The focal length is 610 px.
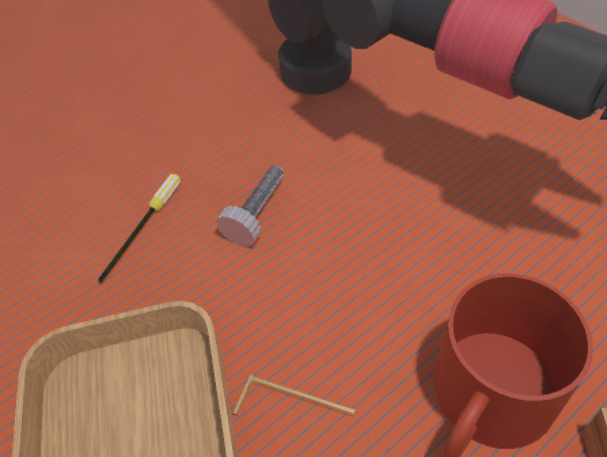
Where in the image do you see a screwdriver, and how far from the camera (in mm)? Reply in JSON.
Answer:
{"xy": [154, 206], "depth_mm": 565}

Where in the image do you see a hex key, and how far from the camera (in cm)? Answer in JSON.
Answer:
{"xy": [289, 392], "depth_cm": 45.4}

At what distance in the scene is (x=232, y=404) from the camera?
45.5cm

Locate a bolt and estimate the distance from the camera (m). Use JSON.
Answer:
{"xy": [243, 219], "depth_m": 0.515}

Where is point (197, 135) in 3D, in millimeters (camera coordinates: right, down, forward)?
(-111, -98, 635)

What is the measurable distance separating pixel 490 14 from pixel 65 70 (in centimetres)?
51.9

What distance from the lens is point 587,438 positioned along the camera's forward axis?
419 mm

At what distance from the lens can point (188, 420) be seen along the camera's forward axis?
17.58 inches

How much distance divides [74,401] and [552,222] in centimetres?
42.2

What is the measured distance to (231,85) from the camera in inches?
26.91

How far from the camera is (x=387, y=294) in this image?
50.4 cm

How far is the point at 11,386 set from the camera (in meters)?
0.47

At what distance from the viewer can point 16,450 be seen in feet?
1.33

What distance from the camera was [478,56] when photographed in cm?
41.3

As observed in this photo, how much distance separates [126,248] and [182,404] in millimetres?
162

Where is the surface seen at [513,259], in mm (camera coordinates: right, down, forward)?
(181, 26, 517)

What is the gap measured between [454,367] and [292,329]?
0.14 metres
